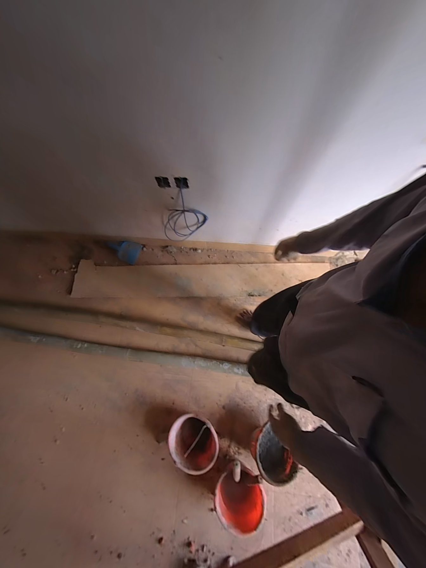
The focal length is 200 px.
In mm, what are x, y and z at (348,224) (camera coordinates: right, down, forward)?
(284, -125, 418)

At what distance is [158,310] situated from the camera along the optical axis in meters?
1.333

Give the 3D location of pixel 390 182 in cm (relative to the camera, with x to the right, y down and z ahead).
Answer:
(69.5, -39.8, 78.1)

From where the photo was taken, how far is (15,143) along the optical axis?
2.504ft

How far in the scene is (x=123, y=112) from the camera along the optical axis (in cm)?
63.1

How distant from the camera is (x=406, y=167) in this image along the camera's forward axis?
71.8 cm

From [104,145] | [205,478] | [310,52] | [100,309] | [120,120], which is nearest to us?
[310,52]

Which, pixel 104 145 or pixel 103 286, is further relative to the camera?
pixel 103 286

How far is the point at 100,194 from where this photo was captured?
3.231 feet

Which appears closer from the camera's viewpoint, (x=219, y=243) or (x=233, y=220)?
(x=233, y=220)

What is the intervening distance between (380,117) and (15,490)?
2276 mm

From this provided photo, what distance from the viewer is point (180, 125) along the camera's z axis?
634 mm

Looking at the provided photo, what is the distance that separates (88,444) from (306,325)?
4.781 ft

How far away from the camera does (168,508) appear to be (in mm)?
1057

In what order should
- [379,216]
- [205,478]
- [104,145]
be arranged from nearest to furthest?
[379,216], [104,145], [205,478]

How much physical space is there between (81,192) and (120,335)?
873 mm

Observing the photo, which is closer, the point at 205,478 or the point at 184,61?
the point at 184,61

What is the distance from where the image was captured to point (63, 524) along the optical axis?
40.34 inches

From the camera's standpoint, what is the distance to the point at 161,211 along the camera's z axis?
42.52 inches

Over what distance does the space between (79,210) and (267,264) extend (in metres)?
1.212

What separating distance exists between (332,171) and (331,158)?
0.069 m

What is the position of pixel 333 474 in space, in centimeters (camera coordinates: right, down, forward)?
(23.1, 36.6, 38.3)

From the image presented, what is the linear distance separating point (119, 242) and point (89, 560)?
173.4cm
